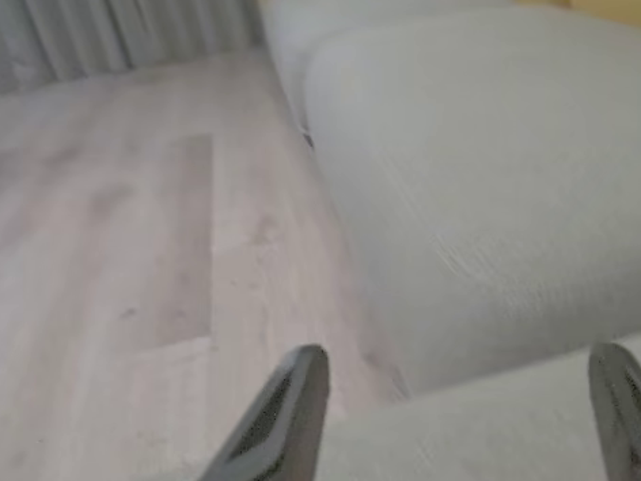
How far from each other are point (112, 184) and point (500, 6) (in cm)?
111.6

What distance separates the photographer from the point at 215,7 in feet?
11.05

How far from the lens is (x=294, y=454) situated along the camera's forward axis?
78mm

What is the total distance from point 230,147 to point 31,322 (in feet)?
2.93

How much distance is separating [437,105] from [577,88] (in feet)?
0.55

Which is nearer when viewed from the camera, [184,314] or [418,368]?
[418,368]

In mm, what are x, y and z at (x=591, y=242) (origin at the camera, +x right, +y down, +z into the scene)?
(206, 0, 485)

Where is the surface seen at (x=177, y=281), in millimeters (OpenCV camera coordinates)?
(-266, 82, 1342)

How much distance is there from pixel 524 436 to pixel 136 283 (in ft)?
3.86

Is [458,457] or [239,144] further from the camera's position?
[239,144]

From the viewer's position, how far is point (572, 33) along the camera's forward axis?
1.04 metres

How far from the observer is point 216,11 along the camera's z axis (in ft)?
11.05

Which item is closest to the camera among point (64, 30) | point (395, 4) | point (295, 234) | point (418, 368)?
point (418, 368)

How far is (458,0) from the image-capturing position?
5.126 ft

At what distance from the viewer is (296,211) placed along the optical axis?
60.62 inches

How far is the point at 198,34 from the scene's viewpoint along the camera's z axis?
3401mm

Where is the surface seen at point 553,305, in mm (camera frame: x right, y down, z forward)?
(169, 46, 465)

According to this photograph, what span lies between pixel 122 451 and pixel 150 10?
2.79 m

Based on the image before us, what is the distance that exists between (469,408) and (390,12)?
4.467ft

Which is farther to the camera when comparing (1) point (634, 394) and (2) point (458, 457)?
(2) point (458, 457)

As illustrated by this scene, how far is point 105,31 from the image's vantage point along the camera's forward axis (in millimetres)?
3347

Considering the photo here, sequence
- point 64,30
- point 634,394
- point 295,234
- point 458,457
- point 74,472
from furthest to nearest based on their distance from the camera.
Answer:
point 64,30, point 295,234, point 74,472, point 458,457, point 634,394

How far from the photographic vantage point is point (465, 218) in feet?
1.88
